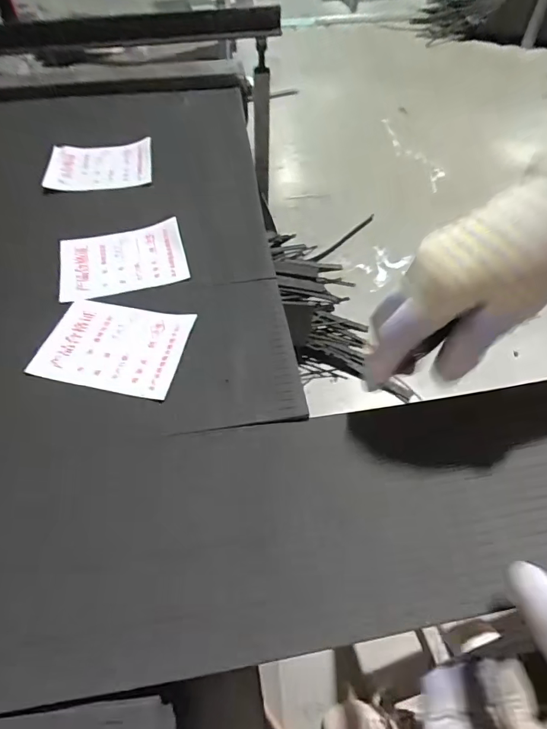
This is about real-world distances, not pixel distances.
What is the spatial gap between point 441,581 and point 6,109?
0.71 meters

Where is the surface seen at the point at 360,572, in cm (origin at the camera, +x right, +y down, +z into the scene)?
(4.9, 11.8, 25.4)

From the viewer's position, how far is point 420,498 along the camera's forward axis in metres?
0.28

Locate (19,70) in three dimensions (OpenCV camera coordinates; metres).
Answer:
(-0.300, -0.347, 0.532)

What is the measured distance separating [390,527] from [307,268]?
58.83 inches

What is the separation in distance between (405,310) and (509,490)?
132mm

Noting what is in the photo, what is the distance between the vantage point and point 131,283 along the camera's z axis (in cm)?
37.6

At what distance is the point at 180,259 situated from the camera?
0.38m

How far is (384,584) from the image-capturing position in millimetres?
249

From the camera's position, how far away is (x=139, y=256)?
39.3 centimetres

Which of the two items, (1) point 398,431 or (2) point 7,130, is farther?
(2) point 7,130

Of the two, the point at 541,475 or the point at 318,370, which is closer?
the point at 541,475

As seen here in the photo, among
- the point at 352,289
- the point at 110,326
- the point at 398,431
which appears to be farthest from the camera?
the point at 352,289

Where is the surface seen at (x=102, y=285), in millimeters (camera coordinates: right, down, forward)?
(-142, -66, 375)

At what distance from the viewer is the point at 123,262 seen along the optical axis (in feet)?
1.27

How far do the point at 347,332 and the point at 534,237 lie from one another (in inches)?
51.70

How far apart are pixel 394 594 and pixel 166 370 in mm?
202

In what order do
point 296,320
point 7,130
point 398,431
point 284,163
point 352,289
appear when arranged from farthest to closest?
1. point 284,163
2. point 352,289
3. point 296,320
4. point 7,130
5. point 398,431

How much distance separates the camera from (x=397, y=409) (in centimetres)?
31.2

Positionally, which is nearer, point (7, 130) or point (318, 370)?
point (7, 130)

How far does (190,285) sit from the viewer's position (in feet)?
1.22

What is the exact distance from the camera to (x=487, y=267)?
23.9cm

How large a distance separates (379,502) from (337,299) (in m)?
1.40
